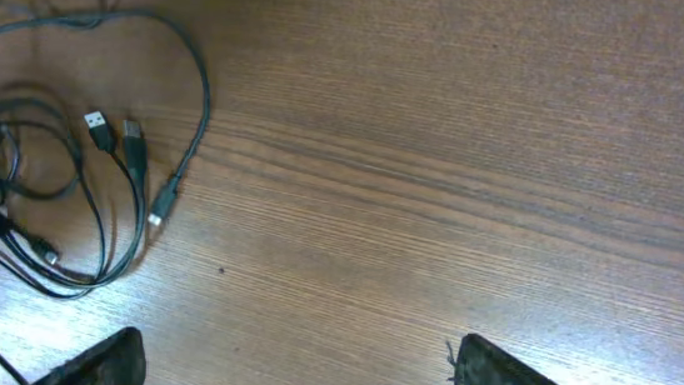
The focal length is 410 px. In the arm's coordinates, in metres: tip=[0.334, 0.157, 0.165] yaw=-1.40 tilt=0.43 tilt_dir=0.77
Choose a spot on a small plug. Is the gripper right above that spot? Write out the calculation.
Small plug: at (100, 130)
Going straight down, the gripper lands at: (372, 237)
Gap right in the picture ≈ -0.204 m
Gap up in the picture ≈ 0.073 m
Picture right, in the arm's axes = (cos(yaw), sin(yaw)) = (cos(-1.40), sin(-1.40)) = (0.170, -0.985)
Picture up, in the arm's axes = (-sin(yaw), cos(yaw)) = (0.985, 0.170)
Move = gap right × picture right + gap up × picture up = -0.204 × (0.170, -0.985) + 0.073 × (0.985, 0.170) = (0.037, 0.213) m
Target = tip + move = (0.334, 0.157) + (0.037, 0.213) = (0.371, 0.370) m
Distance to move = √(0.037² + 0.213²) = 0.216 m
Lined up (within 0.02 m)? 0.216 ≥ 0.02, so no
